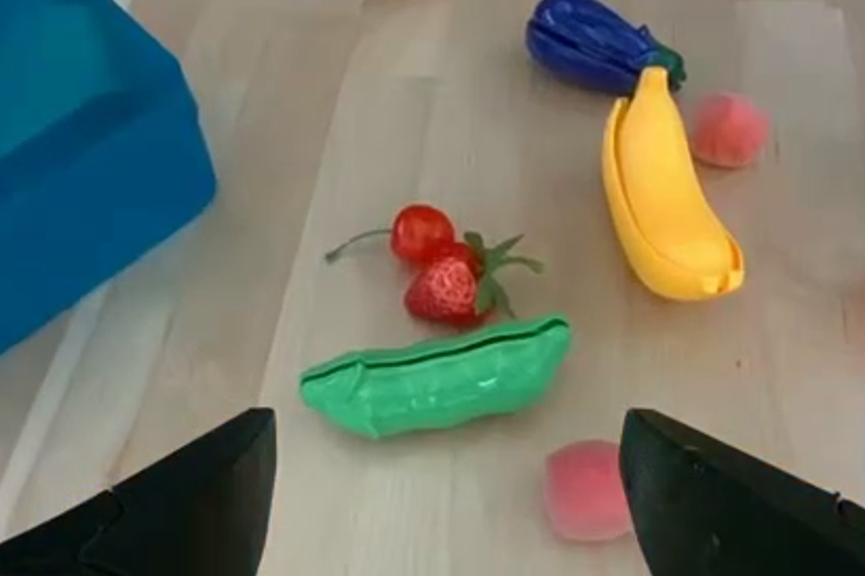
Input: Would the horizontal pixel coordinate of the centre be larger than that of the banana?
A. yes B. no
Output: B.
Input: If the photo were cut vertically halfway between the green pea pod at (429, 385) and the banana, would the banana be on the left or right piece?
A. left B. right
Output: B.
